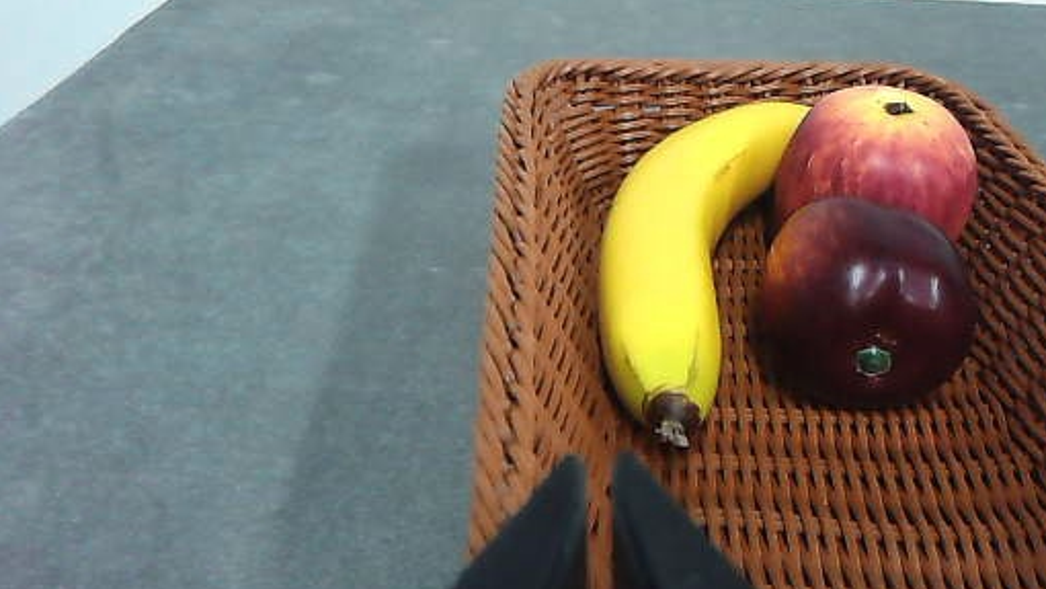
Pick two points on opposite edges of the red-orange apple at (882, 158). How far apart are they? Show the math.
Real span ~ 6.6 cm
Endpoints: (786, 148), (975, 168)
Apparent span = sqrt((975 - 786)**2 + (168 - 148)**2) = 190 px
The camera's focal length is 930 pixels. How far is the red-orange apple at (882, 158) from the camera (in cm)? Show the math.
Depth = focal length * real span / apparent span = 930 * 6.6 / 190 = 32.3 cm
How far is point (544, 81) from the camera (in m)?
0.382
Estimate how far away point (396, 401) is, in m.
0.305
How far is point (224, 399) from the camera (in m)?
0.302
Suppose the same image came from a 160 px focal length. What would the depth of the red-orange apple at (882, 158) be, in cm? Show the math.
Depth = focal length * real span / apparent span = 160 * 6.6 / 190 = 5.6 cm
